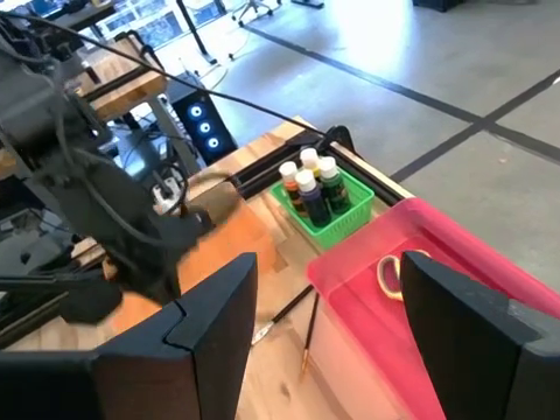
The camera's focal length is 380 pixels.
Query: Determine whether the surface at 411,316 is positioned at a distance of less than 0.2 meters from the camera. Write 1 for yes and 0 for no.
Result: 1
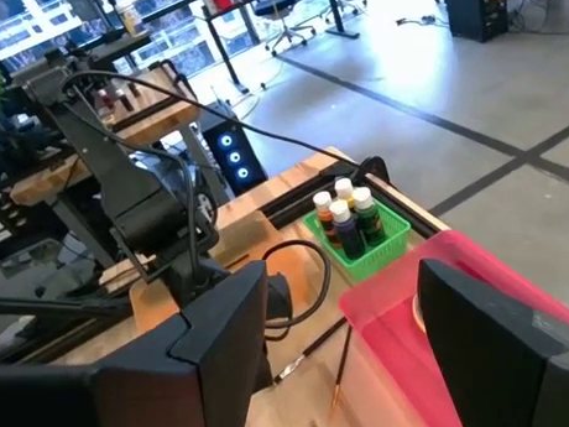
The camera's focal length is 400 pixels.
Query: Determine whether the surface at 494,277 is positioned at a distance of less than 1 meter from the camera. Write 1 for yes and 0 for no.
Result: 1
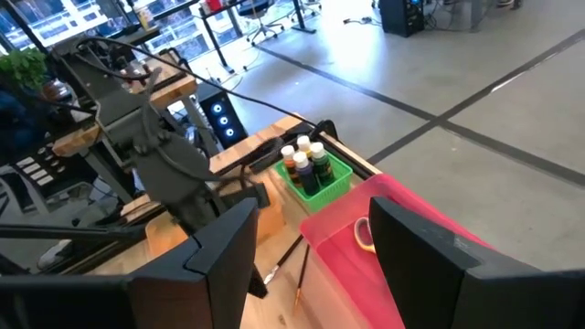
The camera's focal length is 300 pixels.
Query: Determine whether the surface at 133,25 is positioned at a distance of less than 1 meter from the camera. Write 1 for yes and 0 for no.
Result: 0
